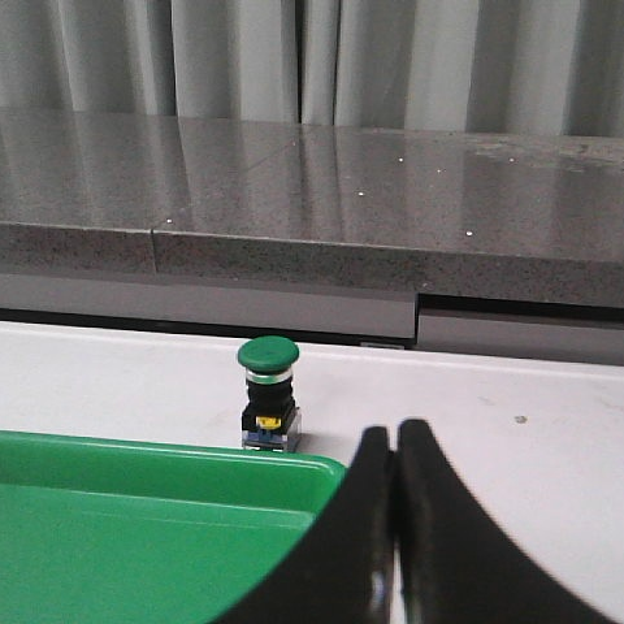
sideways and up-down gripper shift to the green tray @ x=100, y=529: left: 6.5 in, down: 7.0 in
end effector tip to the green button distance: 11.4 in
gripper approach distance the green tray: 7.6 in
